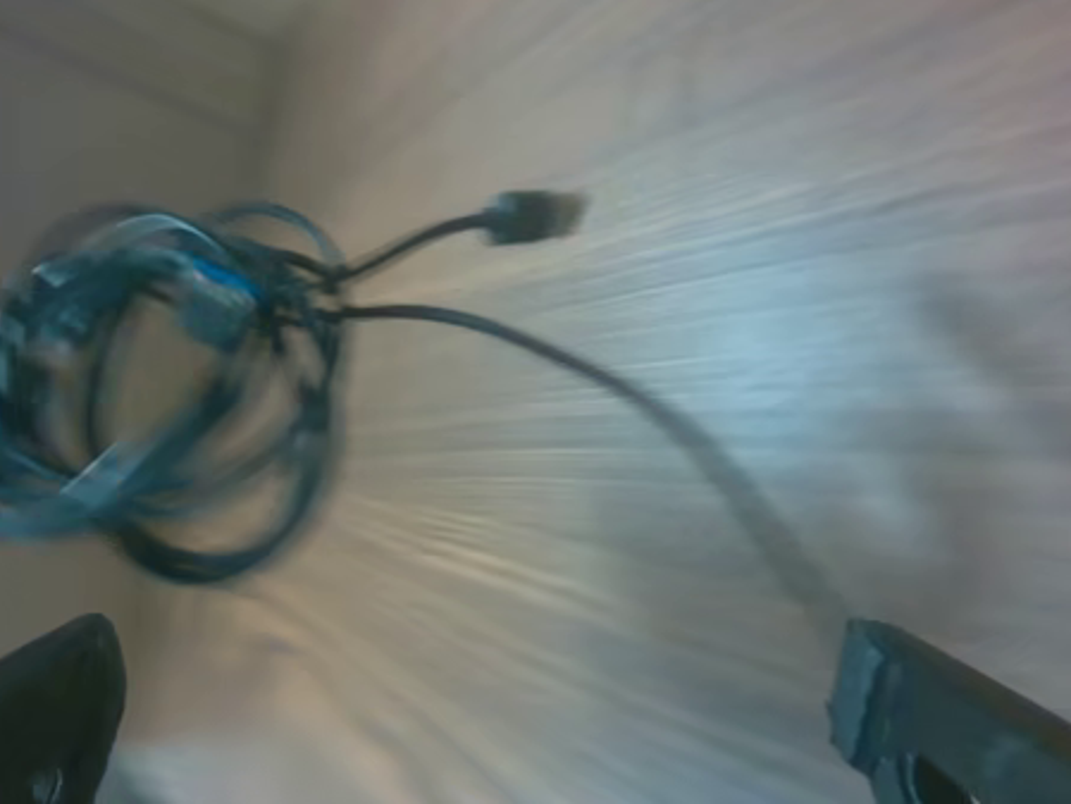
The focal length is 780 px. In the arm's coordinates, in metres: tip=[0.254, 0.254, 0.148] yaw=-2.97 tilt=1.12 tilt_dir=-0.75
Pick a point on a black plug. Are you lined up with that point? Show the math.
Black plug: at (528, 215)
Spot straight below the gripper: (1009, 664)
Offset right in the image ≈ -0.177 m
Offset up in the image ≈ 0.215 m
Image right, in the arm's axes = (cos(yaw), sin(yaw)) = (cos(-2.97), sin(-2.97)) = (-0.985, -0.171)
Image up, in the arm's axes = (-sin(yaw), cos(yaw)) = (0.171, -0.985)
Move = offset right × image right + offset up × image up = -0.177 × (-0.985, -0.171) + 0.215 × (0.171, -0.985) = (0.211, -0.182) m
New position = tip + move = (0.254, 0.254) + (0.211, -0.182) = (0.465, 0.072) m
Distance to move = √(0.211² + (-0.182)²) = 0.279 m
Lined up (within 0.02 m)? 0.279 ≥ 0.02, so no
